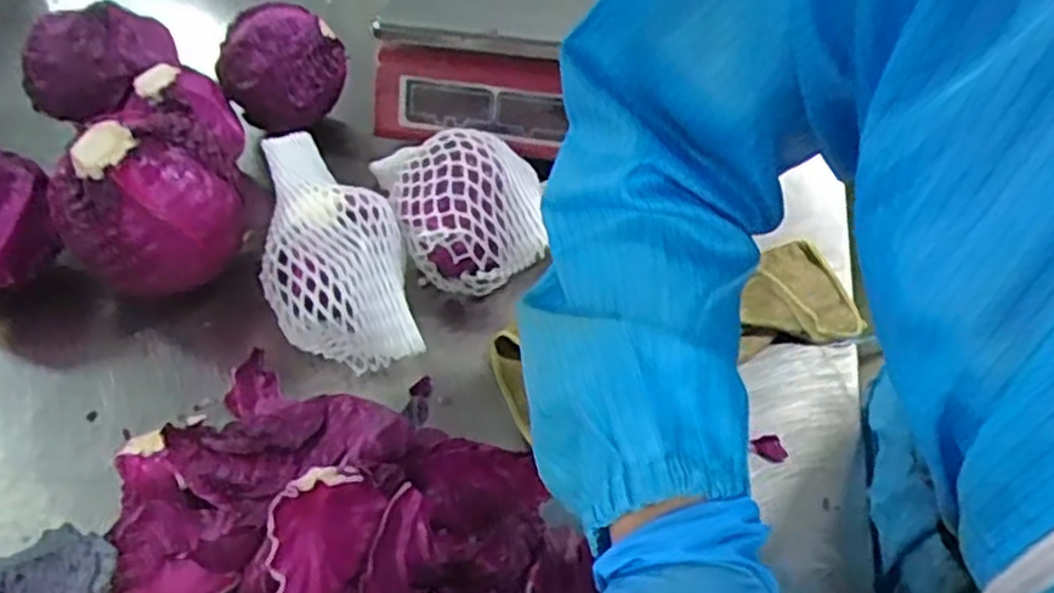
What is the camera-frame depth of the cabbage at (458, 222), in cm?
56.6
